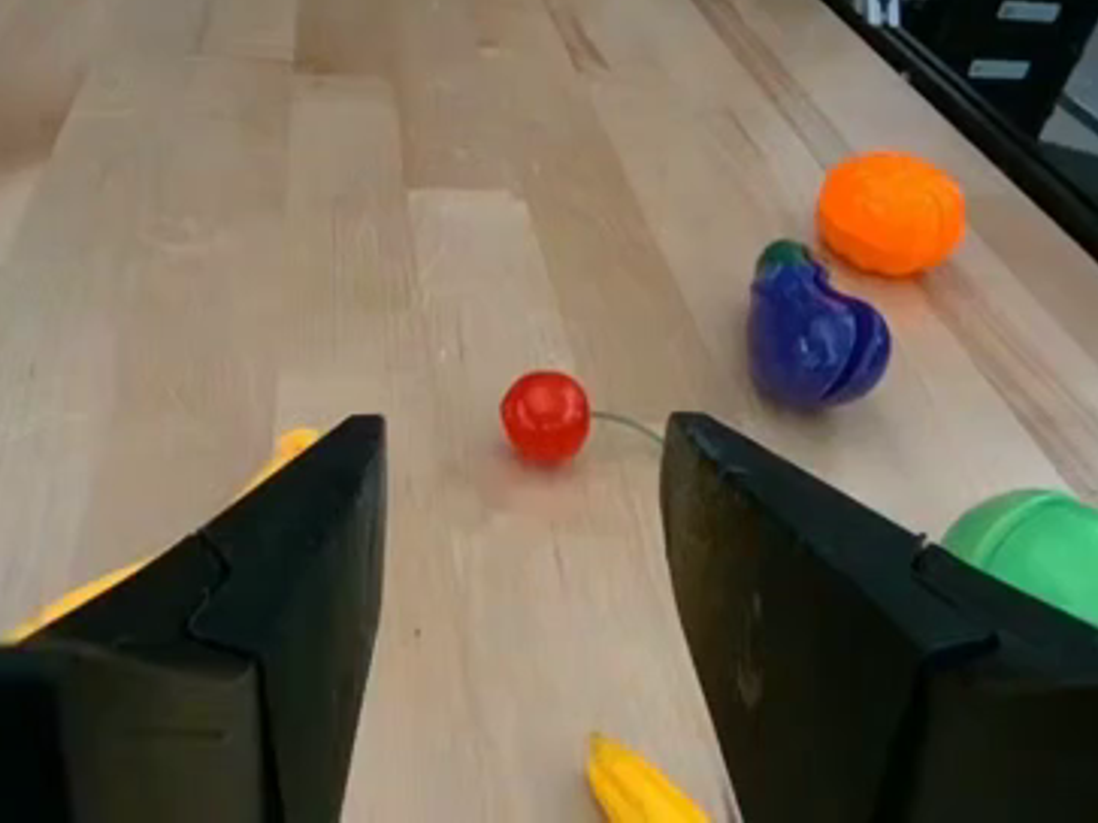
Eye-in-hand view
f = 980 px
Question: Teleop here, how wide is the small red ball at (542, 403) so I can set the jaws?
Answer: 2.3 centimeters.

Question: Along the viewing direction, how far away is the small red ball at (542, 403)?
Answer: 26.6 centimeters.

